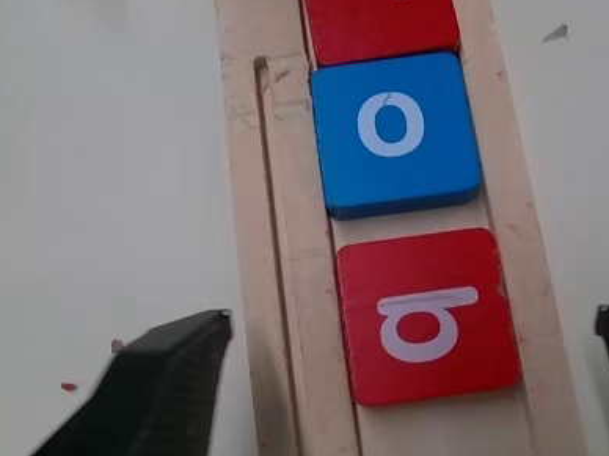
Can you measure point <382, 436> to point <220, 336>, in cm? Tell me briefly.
Approximately 3.9 centimetres.
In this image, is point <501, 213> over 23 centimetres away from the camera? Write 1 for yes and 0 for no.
0
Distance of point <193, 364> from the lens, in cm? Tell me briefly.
Looks like 8.4 centimetres.
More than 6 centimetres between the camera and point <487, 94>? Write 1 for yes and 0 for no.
1
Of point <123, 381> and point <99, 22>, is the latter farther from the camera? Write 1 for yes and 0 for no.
1
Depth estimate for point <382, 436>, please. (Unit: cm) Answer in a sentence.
That's 11.2 centimetres.
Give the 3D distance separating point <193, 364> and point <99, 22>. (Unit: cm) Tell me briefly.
11.3 centimetres or so.
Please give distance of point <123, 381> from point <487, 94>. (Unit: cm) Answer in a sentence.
The distance is about 10.0 centimetres.
